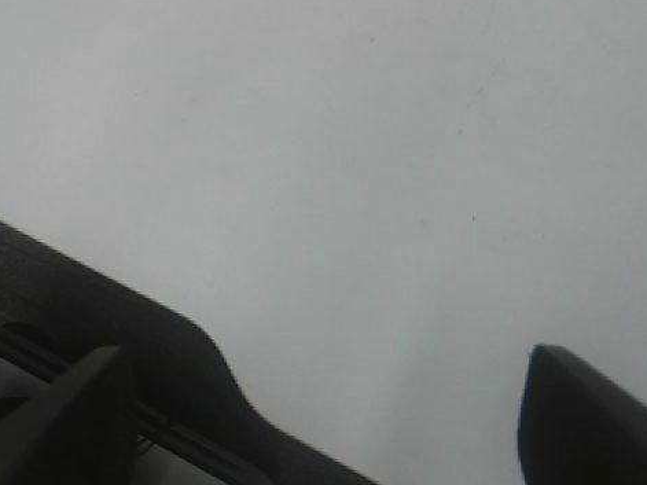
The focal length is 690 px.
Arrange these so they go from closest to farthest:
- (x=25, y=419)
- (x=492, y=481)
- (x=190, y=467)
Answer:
(x=25, y=419) < (x=492, y=481) < (x=190, y=467)

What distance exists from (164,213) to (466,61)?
0.16 metres

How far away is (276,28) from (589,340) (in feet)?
0.69

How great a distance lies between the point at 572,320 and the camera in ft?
1.02

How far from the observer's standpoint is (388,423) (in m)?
0.31

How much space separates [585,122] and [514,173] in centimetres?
4.2

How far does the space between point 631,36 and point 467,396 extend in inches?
7.45

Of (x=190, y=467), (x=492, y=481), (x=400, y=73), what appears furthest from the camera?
(x=190, y=467)

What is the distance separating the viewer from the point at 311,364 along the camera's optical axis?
31.3cm

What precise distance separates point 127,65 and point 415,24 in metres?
0.14

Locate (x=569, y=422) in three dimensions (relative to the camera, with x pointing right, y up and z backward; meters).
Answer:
(0.036, -0.026, -0.102)

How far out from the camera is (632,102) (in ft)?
1.07

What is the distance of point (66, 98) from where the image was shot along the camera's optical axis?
339mm

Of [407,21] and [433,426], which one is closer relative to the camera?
[433,426]

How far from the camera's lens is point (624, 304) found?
12.23 inches

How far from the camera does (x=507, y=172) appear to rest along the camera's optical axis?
0.32 meters

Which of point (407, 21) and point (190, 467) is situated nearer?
point (407, 21)

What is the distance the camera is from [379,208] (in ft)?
1.06

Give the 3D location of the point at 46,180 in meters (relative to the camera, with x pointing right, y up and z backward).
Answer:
(-0.134, 0.030, -0.333)

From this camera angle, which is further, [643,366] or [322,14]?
[322,14]

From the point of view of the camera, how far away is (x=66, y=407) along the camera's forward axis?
9.3 centimetres

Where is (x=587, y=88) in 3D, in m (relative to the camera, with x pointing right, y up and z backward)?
(0.126, 0.074, -0.328)

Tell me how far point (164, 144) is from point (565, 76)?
0.20 meters
